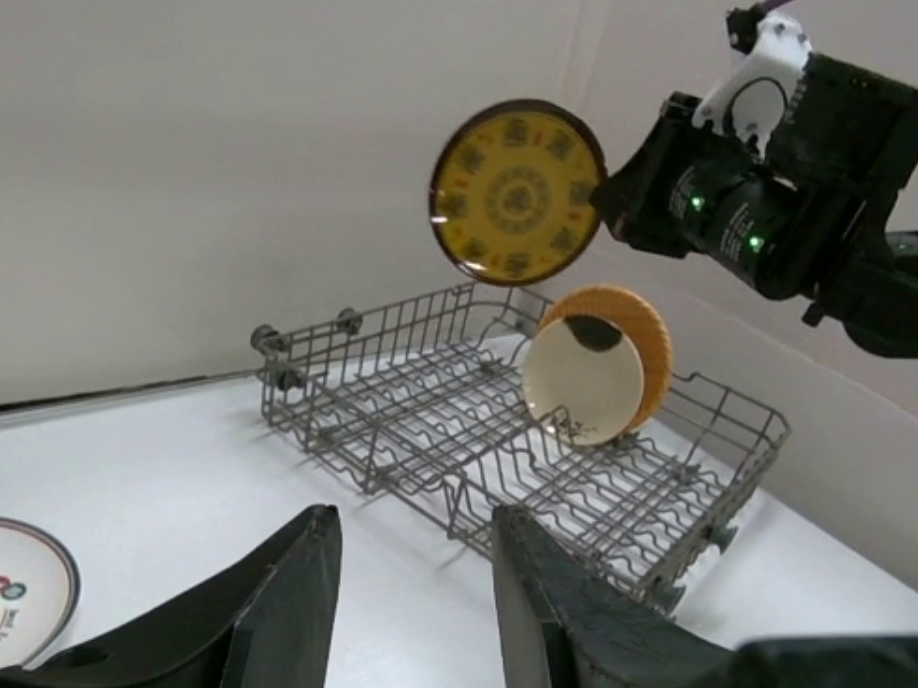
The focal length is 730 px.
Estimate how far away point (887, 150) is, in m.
0.366
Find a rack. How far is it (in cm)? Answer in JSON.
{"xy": [380, 399], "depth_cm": 85.5}
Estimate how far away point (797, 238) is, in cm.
39.7
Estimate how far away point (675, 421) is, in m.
0.955
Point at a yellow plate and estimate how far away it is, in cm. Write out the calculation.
Pixel: (516, 191)
Opposite edges: (499, 286), (531, 101)
Size in pixels = sqrt((531 - 499)^2 + (286 - 101)^2) = 188 px
True size ≈ 14.7 cm
Depth = focal length * true size / size in pixels = 730 * 14.7 / 188 = 57.1 cm
